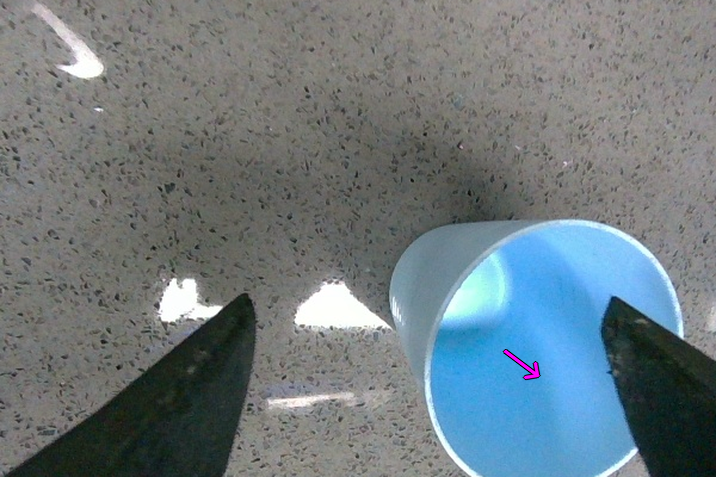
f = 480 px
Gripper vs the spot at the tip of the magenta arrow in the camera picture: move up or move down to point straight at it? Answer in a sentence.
For the jaws to point directly at the spot at the tip of the magenta arrow, the camera frame direction is down.
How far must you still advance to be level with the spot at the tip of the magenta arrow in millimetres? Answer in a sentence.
The approach depth from the fingertips to the spot at the tip of the magenta arrow is about 39 millimeters.
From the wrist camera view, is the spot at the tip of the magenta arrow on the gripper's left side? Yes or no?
No.
